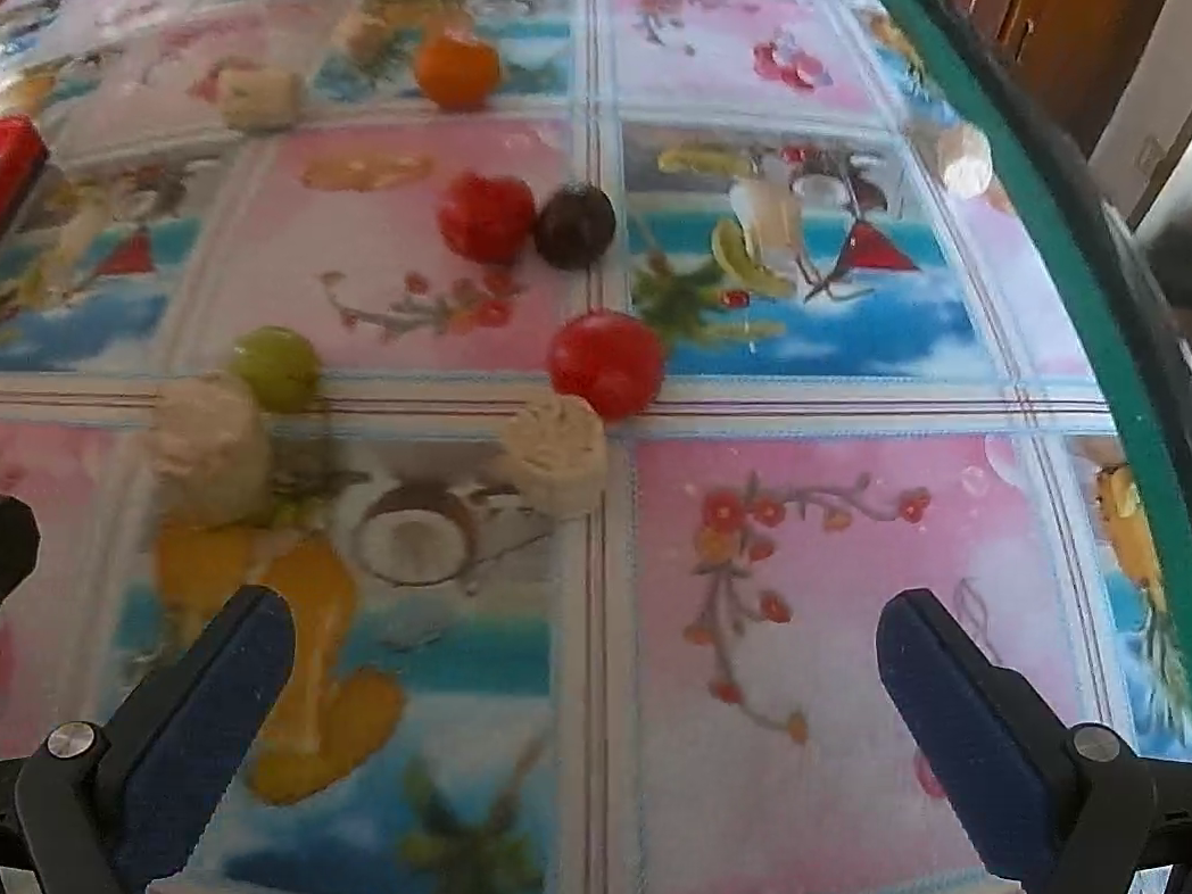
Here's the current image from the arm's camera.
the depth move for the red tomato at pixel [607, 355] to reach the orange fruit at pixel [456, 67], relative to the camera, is farther
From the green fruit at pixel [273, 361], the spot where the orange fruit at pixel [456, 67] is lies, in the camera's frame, 1.4in right, 4.8in up and 3.0in forward.
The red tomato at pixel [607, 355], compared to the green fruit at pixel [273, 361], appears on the right side in the image.
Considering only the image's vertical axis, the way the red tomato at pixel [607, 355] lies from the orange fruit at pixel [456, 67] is down.
